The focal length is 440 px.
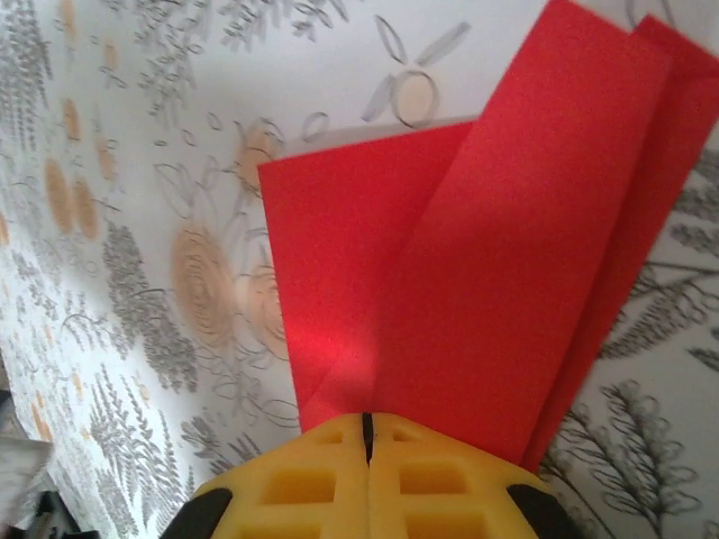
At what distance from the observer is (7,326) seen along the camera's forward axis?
0.45 metres

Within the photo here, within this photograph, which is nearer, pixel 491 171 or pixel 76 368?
pixel 491 171

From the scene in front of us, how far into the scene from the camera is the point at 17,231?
319 mm

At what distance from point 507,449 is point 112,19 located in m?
0.17

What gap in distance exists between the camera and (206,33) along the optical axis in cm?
11.2

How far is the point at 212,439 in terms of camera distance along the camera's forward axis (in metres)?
0.16

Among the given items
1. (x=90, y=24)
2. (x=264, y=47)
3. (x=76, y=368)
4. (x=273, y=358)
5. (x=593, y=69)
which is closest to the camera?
(x=593, y=69)

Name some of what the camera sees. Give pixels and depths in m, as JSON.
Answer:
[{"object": "paper plane", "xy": [494, 281], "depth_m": 0.068}]

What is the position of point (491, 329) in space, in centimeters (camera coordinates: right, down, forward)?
(2.0, 1.0, 7.0)

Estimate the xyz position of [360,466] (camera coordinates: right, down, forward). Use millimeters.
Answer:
(0, 31, 69)

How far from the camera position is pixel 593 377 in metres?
0.07

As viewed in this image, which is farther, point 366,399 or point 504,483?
point 366,399

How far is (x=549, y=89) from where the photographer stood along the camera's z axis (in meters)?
0.06

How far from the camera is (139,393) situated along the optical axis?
0.21m

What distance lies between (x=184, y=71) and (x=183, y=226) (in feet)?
0.15

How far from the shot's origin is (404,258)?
0.254ft

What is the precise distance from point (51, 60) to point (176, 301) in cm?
13.3

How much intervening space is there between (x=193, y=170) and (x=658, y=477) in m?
0.13
